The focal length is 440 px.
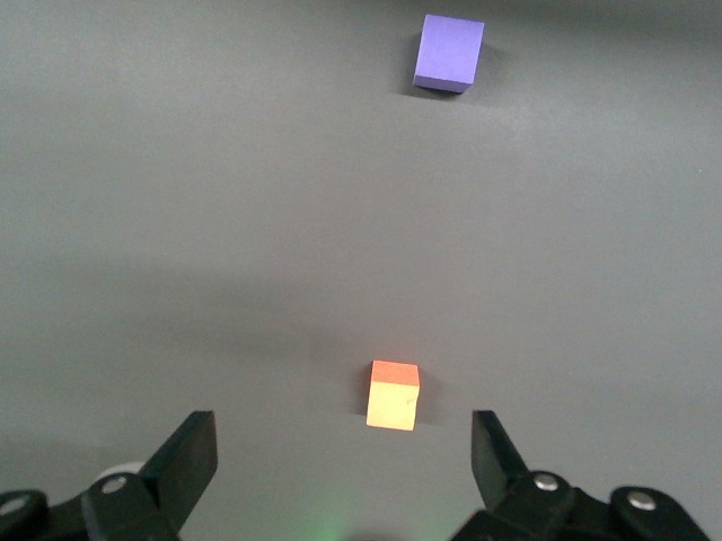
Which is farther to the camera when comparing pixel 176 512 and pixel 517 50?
pixel 517 50

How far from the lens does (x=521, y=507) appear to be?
3.96 inches

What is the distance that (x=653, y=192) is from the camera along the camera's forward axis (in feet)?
1.711

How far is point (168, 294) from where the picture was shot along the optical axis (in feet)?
1.932

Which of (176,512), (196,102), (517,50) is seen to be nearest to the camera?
(176,512)

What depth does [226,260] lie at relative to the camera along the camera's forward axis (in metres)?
0.573

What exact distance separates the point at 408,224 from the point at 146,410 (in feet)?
1.519

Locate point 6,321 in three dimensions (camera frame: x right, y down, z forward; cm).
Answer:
(-50.7, 7.0, 61.3)

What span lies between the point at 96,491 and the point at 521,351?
546 mm

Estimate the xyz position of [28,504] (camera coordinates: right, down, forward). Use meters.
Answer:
(-0.077, 0.054, 0.100)

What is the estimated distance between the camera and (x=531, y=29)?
490mm

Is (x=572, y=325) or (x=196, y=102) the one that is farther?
(x=572, y=325)

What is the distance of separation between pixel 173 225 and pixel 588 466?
65.6 centimetres

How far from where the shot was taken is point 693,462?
596 mm

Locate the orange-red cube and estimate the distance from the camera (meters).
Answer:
[394, 396], 0.538 meters

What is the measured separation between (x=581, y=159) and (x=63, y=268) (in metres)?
0.686

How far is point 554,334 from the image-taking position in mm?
568

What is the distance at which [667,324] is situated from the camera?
556 mm
